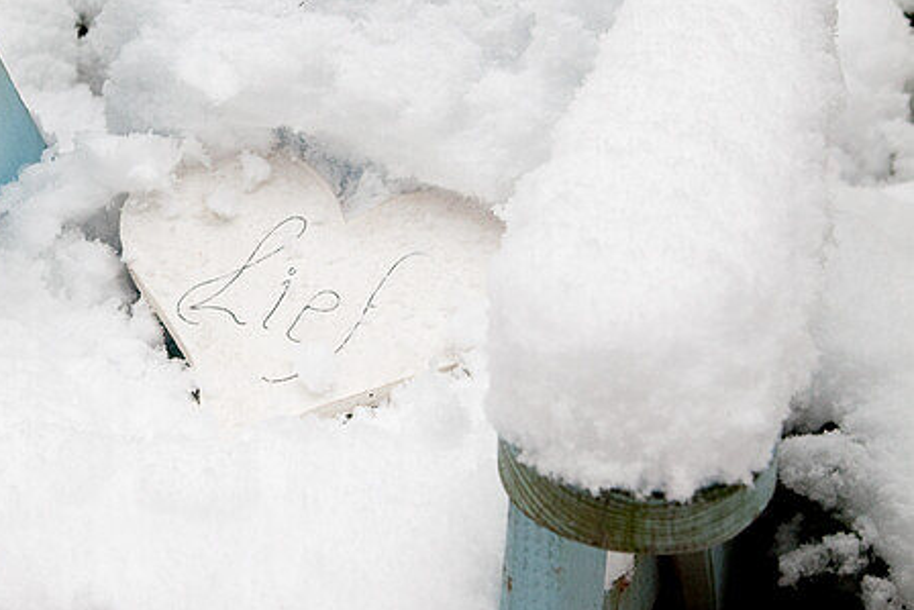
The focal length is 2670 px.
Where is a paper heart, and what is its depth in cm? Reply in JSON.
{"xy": [309, 284], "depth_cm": 164.6}
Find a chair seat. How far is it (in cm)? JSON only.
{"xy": [109, 555], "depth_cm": 135.5}
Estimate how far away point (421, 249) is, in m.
1.656
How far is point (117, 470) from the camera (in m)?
1.408
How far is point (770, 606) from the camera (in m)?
1.792
